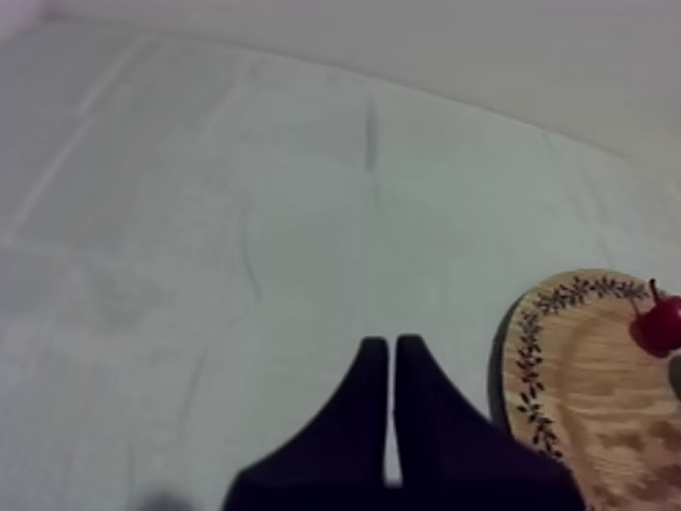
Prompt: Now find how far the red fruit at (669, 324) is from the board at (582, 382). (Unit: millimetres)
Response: I'd say 100 mm.

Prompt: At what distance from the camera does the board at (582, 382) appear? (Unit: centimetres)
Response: I'd say 34.4 cm.

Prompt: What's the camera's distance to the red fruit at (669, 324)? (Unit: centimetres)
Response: Roughly 36.3 cm from the viewpoint.

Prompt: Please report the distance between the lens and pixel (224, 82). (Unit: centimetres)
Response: The depth is 55.1 cm.

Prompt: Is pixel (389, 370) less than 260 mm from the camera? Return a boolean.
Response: true

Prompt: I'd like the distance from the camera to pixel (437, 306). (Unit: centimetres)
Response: Estimated at 38.1 cm.

